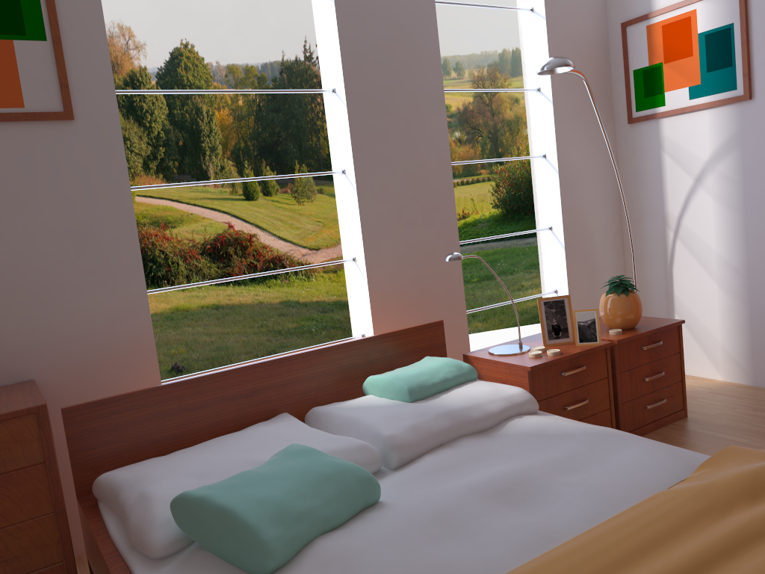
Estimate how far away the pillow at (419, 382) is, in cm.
235.8
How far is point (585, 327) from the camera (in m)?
2.538
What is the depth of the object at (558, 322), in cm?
261.4
